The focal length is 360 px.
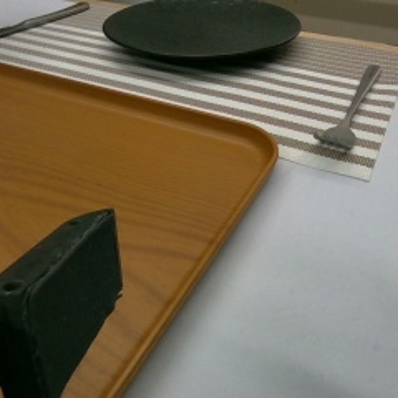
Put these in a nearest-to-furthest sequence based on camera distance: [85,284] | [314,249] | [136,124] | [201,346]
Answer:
[85,284] → [201,346] → [314,249] → [136,124]

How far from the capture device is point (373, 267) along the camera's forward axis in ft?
0.531

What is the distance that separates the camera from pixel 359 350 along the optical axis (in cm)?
13.3

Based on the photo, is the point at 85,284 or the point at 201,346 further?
the point at 201,346

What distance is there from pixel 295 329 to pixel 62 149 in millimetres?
183

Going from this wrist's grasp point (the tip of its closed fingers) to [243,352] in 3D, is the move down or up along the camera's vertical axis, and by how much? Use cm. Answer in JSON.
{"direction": "down", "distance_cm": 5.3}

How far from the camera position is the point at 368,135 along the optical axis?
9.75 inches

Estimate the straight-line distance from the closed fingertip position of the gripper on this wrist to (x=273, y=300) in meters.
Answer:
0.058

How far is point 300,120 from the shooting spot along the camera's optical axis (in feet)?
0.877

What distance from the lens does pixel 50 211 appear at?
199 millimetres

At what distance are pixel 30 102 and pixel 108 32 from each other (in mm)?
120

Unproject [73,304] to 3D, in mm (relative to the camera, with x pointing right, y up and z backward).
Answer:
(-24, -21, -75)

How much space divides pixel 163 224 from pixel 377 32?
4.650 feet

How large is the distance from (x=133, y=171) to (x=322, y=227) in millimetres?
115

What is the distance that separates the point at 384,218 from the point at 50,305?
174mm

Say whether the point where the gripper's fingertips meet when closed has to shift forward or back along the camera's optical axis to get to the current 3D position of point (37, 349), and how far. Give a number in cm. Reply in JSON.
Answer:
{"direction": "back", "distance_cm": 4.7}

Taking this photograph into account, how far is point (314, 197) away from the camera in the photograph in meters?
0.201

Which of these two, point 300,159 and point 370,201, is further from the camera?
point 300,159

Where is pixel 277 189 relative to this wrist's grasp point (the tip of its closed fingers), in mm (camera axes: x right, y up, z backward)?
(23, 12, -98)

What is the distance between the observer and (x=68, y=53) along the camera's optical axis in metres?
0.386

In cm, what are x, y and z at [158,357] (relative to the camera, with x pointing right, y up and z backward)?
(-1.5, -6.0, -13.9)

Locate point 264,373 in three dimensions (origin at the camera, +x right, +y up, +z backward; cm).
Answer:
(2.4, -6.4, -13.0)

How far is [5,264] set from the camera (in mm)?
174

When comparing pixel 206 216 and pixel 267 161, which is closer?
pixel 206 216

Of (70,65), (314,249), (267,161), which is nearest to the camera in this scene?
(314,249)

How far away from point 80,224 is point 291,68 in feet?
1.012

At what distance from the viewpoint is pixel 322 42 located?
1.312ft
